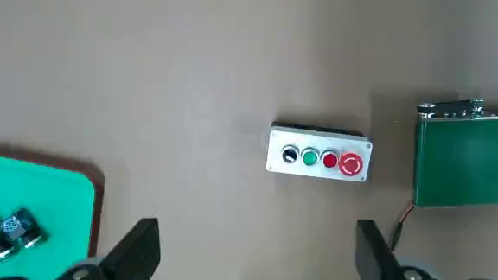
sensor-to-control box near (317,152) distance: 55.4 cm
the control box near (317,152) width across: 8.0 cm
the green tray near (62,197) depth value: 63.1 cm
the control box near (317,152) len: 16.8 cm
